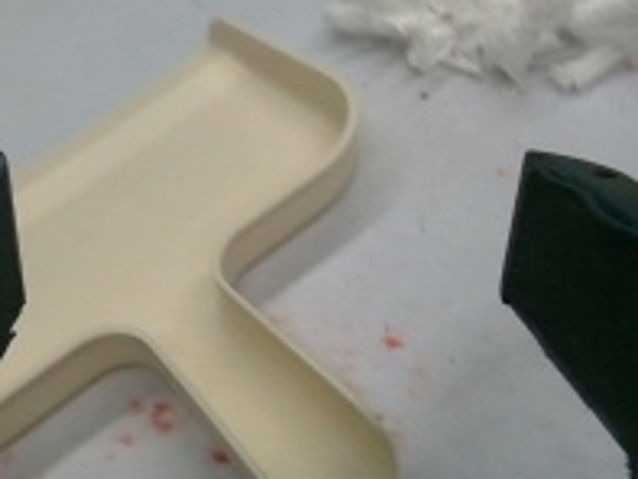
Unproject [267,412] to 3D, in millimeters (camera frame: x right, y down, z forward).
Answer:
(-13, 42, 170)

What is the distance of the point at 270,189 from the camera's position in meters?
0.220

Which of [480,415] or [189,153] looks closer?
[480,415]

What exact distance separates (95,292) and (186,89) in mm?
96

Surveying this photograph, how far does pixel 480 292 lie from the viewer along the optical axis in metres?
0.186

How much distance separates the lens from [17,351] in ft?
0.629

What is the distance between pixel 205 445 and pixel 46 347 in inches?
2.30

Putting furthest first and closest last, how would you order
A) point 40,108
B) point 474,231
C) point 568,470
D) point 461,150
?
point 40,108 → point 461,150 → point 474,231 → point 568,470

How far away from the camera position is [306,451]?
0.534ft

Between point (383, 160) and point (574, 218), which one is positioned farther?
point (383, 160)

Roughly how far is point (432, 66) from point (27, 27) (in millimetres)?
191

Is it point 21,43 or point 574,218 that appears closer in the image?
point 574,218

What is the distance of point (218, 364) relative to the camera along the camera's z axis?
0.181 metres

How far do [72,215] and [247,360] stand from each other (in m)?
0.088

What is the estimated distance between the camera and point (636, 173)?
0.207 m

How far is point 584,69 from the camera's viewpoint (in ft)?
0.784

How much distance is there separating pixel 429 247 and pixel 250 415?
0.068 metres

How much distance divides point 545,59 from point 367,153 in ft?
0.232

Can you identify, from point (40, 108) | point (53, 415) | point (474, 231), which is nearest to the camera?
point (53, 415)

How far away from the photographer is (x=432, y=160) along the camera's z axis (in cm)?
22.0

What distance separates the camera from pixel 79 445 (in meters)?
0.170

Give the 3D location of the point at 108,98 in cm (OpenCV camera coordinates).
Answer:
(-8.3, -5.5, 26.8)

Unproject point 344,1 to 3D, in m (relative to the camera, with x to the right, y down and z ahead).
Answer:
(0.009, -0.093, 0.277)
